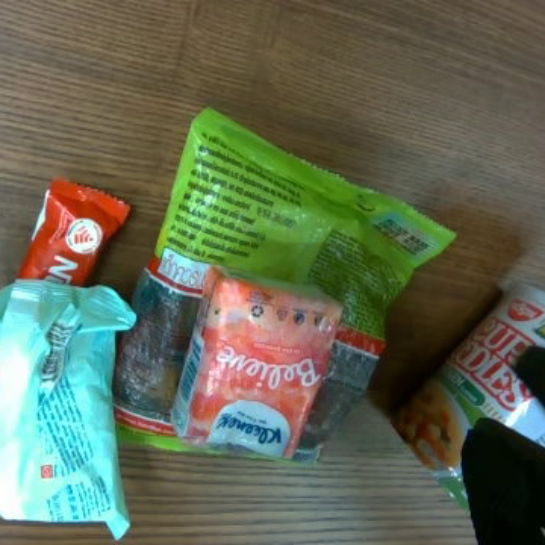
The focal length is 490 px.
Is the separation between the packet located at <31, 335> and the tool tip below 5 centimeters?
nope
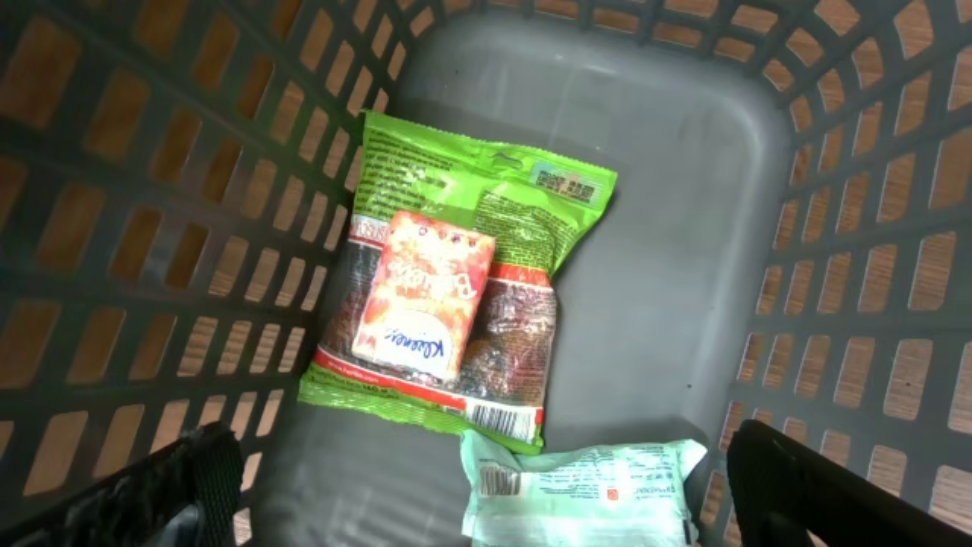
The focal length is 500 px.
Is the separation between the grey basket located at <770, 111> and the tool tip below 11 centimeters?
nope
